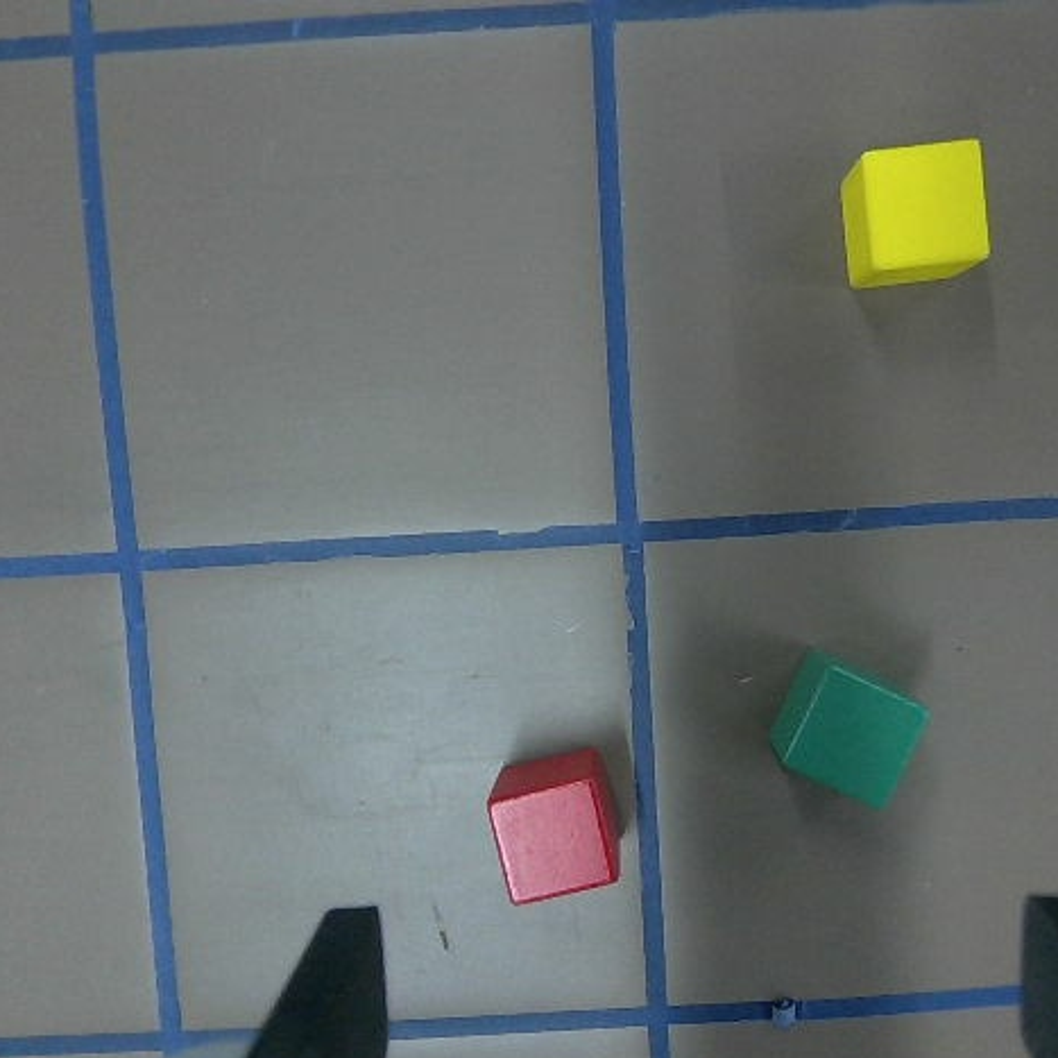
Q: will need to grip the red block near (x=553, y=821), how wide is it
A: The width across the red block near (x=553, y=821) works out to 2.1 in.
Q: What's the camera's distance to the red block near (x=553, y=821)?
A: From the lens, the red block near (x=553, y=821) is about 18.1 in away.
